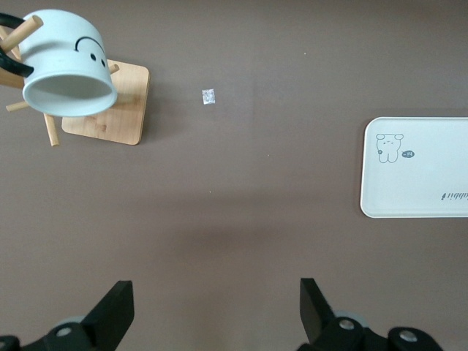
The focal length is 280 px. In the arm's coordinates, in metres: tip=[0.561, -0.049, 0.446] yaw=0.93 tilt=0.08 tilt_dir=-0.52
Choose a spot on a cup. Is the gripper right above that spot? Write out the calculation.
Cup: at (69, 83)
Going straight down, the gripper lands at: (229, 173)
Error right in the picture ≈ -0.184 m
Error up in the picture ≈ 0.148 m
Picture right, in the arm's axes = (cos(yaw), sin(yaw)) = (cos(0.93), sin(0.93)) = (0.598, 0.802)
Picture up, in the arm's axes = (-sin(yaw), cos(yaw)) = (-0.802, 0.598)
Move = error right · picture right + error up · picture up = -0.184 · (0.598, 0.802) + 0.148 · (-0.802, 0.598) = (-0.229, -0.059) m
Goal = tip + move = (0.561, -0.049) + (-0.229, -0.059) = (0.332, -0.108) m
Length of the move = √((-0.229)² + (-0.059)²) = 0.236 m
Lined up (within 0.02 m)? 0.236 ≥ 0.02, so no
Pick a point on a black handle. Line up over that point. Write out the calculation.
Black handle: at (17, 69)
Going straight down, the gripper lands at: (229, 173)
Error right in the picture ≈ -0.199 m
Error up in the picture ≈ 0.152 m
Picture right, in the arm's axes = (cos(yaw), sin(yaw)) = (cos(0.93), sin(0.93)) = (0.598, 0.802)
Picture up, in the arm's axes = (-sin(yaw), cos(yaw)) = (-0.802, 0.598)
Move = error right · picture right + error up · picture up = -0.199 · (0.598, 0.802) + 0.152 · (-0.802, 0.598) = (-0.241, -0.069) m
Goal = tip + move = (0.561, -0.049) + (-0.241, -0.069) = (0.320, -0.118) m
Length of the move = √((-0.241)² + (-0.069)²) = 0.251 m
Already lined up (within 0.02 m)? 0.251 ≥ 0.02, so no
